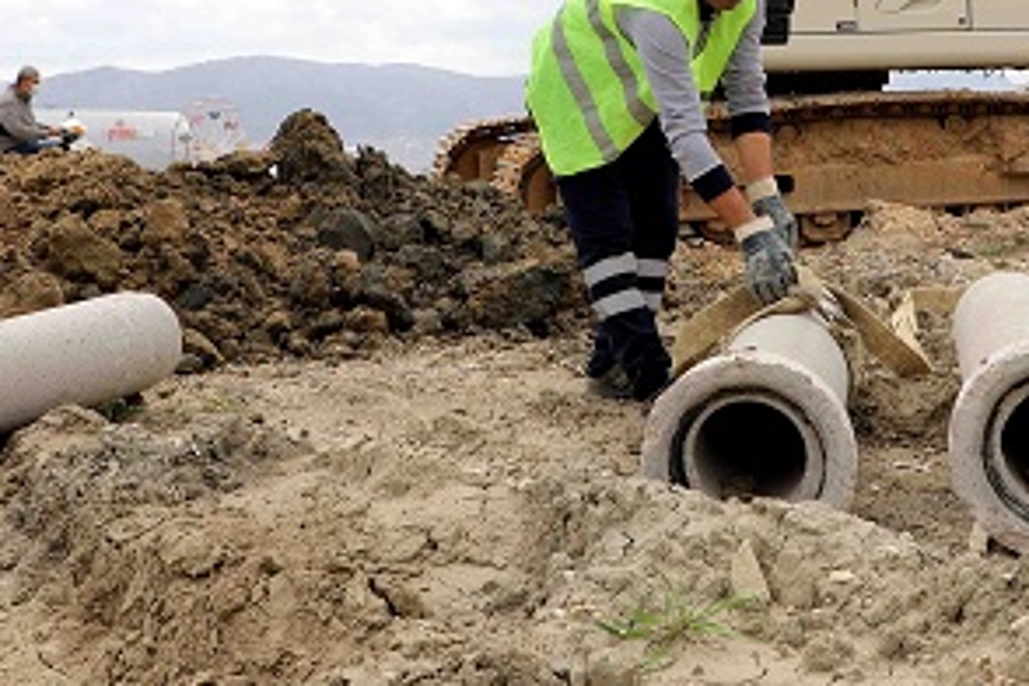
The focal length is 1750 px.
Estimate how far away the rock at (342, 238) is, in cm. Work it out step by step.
Edge pixels: (318, 225), (375, 247)
True size ≈ 30.5 cm
Size in pixels = √((375 − 318)² + (247 − 225)²) = 61 px
Distance = focal length × true size / size in pixels = 1750 × 30.5 / 61 = 875.0 cm
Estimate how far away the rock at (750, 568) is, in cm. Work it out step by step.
Edge pixels: (741, 541), (762, 606)
True size ≈ 14.2 cm
Size in pixels = √((762 − 741)² + (606 − 541)²) = 68 px
Distance = focal length × true size / size in pixels = 1750 × 14.2 / 68 = 365.4 cm
